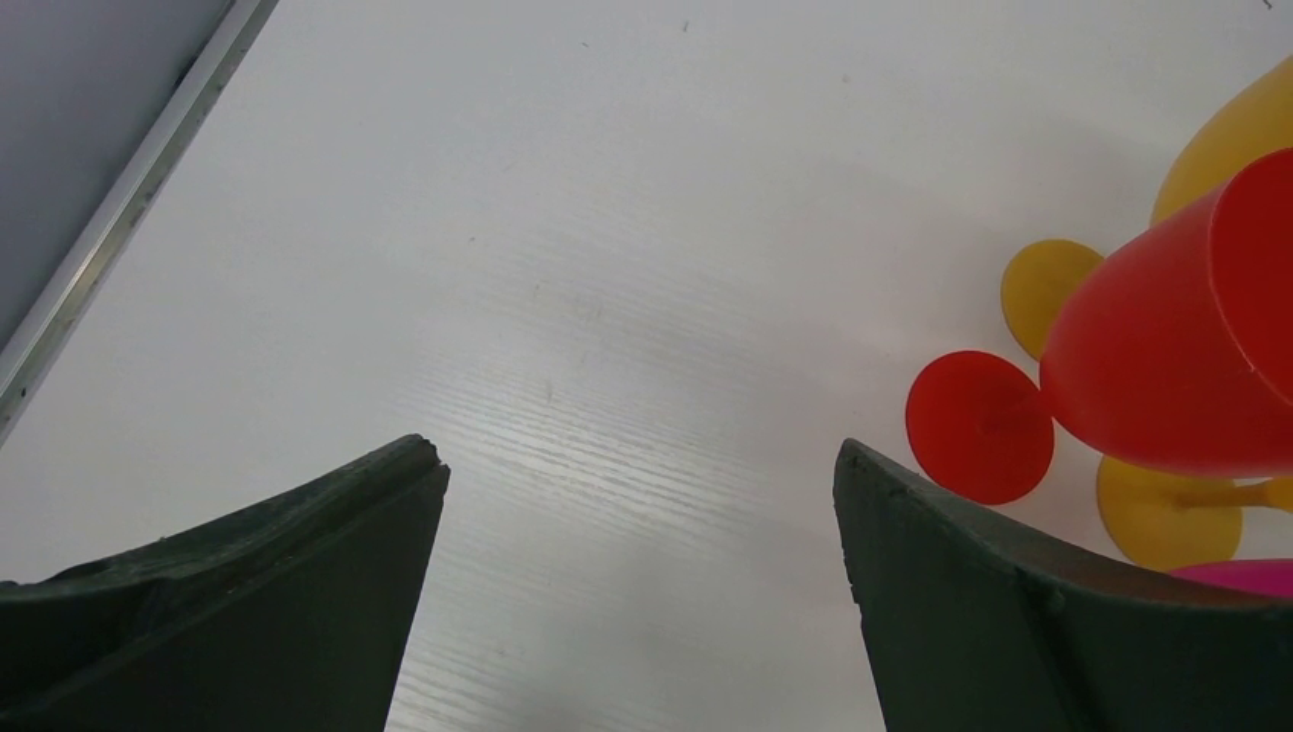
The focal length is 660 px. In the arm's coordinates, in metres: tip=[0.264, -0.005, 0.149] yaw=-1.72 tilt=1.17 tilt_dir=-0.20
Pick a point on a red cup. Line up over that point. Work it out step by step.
Red cup: pixel (1170, 342)
Spot straight below the gripper: (608, 502)
Gap right in the image ≈ 0.133 m
Gap up in the image ≈ 0.029 m
Image right, in the arm's axes = (cos(yaw), sin(yaw)) = (cos(-1.72), sin(-1.72)) = (-0.149, -0.989)
Image up, in the arm's axes = (-sin(yaw), cos(yaw)) = (0.989, -0.149)
Move = gap right · image right + gap up · image up = 0.133 · (-0.149, -0.989) + 0.029 · (0.989, -0.149) = (0.009, -0.136) m
Target = tip + move = (0.264, -0.005) + (0.009, -0.136) = (0.273, -0.141) m
Length of the move = √(0.009² + (-0.136)²) = 0.136 m
Lined up before the move (within 0.02 m)? 0.136 ≥ 0.02, so no
